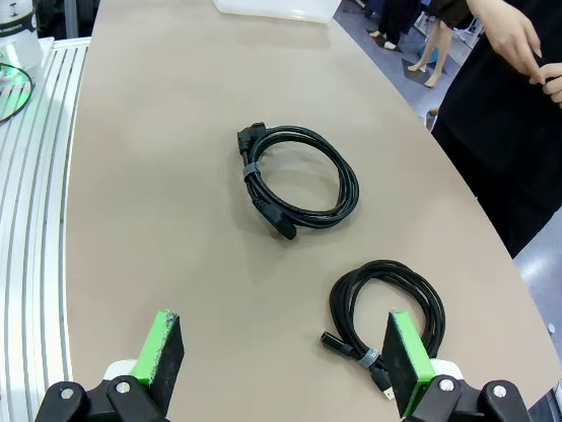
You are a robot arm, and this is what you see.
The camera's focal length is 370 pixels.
point 345,284 / the thinner coil at 434,315 distance (cm)	11.3
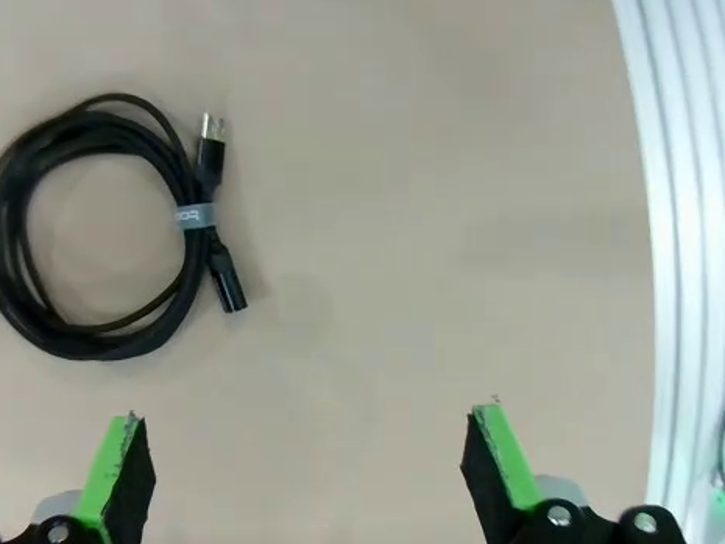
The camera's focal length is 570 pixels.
point 549,169 / point 343,42 distance (cm)	12.1
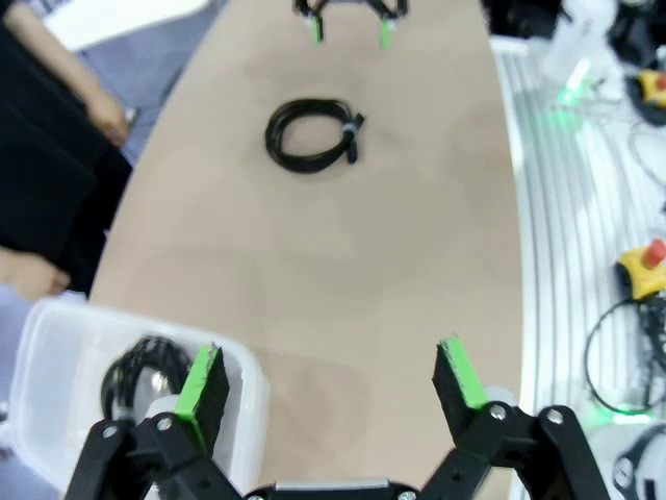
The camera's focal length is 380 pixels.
point 427,73 / point 65,196 distance (cm)	72.5
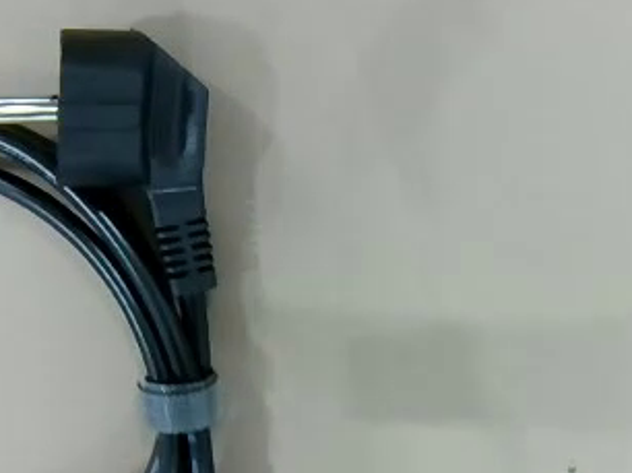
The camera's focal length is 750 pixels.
point 564,321 / point 453,306 distance (cm)	3.0
